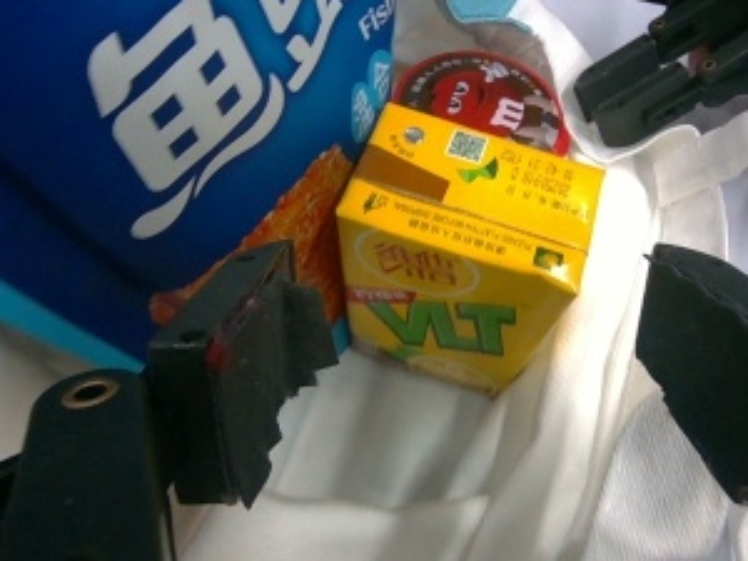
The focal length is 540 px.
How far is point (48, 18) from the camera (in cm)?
7.3
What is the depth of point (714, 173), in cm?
21.1
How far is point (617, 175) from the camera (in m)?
0.237
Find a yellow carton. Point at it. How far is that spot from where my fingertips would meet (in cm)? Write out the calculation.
Where the fingertips would meet: at (469, 272), depth ≈ 11.2 cm
Yellow carton: at (467, 210), depth ≈ 13.8 cm
Ahead = object depth - fingertip depth = 13.8 - 11.2 = 2.6 cm
Right of the fingertips ≈ 0.2 cm
Down from the fingertips ≈ -1.5 cm
Straight-line distance = √(ahead² + right² + down²) = √(2.6² + 0.2² + (-1.5)²) = 3.0 cm
